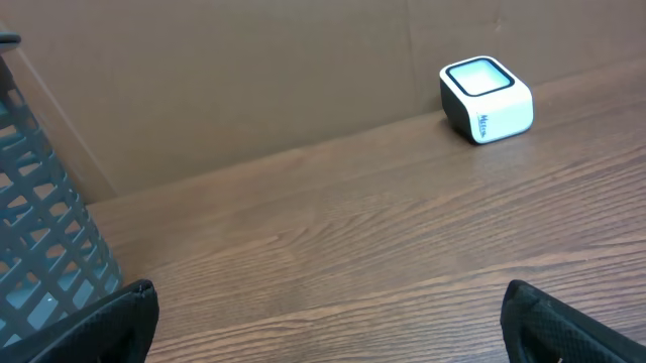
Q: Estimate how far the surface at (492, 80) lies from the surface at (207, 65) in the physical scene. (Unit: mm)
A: 451 mm
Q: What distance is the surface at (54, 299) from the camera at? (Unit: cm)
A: 25.8 cm
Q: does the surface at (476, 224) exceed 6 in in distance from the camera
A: yes
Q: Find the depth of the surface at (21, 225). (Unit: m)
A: 0.240 m
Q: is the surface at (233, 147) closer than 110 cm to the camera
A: yes
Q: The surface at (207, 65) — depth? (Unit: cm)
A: 55.9 cm
